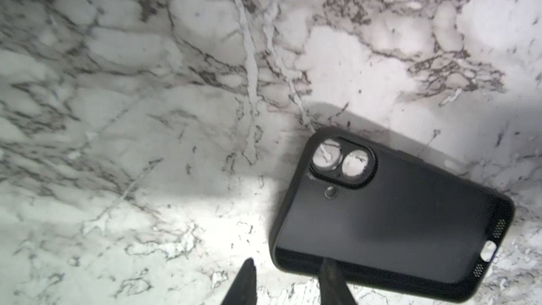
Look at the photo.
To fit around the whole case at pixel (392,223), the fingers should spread 77 mm.
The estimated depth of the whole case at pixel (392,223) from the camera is 146 mm.
